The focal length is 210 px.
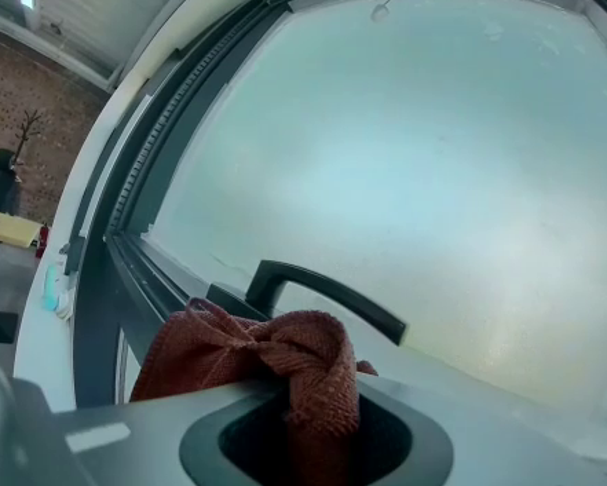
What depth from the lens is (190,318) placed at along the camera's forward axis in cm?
9.6

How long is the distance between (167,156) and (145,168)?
5.2 cm

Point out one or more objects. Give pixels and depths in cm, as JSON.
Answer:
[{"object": "cloth", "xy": [258, 350], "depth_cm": 8.3}]

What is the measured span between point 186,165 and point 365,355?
0.458 metres

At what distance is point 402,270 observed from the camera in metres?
0.145

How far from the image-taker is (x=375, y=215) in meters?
0.169

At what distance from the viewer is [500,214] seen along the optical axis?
0.390 feet

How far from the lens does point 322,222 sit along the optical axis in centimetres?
19.2

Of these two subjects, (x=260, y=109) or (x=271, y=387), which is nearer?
(x=271, y=387)

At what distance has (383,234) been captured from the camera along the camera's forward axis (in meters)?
0.161

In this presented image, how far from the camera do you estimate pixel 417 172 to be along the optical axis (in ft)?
0.529

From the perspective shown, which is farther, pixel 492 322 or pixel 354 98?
pixel 354 98

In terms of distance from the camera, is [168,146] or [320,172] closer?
[320,172]

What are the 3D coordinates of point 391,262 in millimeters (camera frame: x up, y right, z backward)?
(-14, 68, -151)

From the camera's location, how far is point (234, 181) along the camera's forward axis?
0.937ft

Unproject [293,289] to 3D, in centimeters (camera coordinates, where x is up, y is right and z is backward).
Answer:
(-4.1, -0.9, -18.2)

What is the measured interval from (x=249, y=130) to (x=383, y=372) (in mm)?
359

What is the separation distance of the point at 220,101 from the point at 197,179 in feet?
0.728
